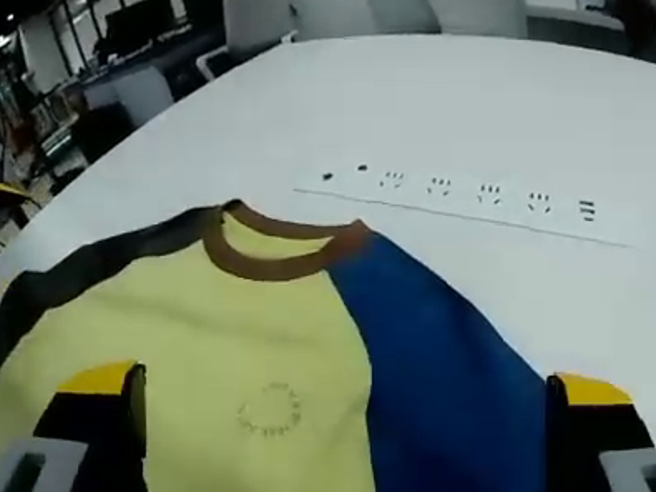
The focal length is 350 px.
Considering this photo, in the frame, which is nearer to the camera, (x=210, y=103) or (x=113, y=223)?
(x=113, y=223)

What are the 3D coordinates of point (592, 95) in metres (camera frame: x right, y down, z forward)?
(0.376, -0.204, 0.358)

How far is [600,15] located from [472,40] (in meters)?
1.257

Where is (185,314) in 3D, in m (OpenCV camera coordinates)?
(-0.102, 0.051, 0.234)

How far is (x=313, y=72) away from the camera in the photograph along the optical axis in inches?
23.48

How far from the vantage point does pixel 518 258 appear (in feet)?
0.693

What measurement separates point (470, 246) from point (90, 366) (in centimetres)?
29.3

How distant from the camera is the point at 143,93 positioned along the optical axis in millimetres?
1803

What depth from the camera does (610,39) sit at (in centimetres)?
117.0

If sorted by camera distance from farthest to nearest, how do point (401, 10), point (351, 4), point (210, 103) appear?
point (351, 4) > point (401, 10) > point (210, 103)

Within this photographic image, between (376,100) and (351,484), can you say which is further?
(376,100)

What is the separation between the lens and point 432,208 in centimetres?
26.4

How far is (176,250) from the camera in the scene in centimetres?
28.7

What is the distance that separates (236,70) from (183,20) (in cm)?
329.3

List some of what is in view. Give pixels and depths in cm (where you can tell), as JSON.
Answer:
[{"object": "shirt", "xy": [286, 399], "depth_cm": 17.7}, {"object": "table", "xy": [650, 133]}]

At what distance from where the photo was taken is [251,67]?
2.431 feet

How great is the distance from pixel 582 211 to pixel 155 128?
0.656 meters

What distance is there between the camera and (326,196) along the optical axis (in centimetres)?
30.1
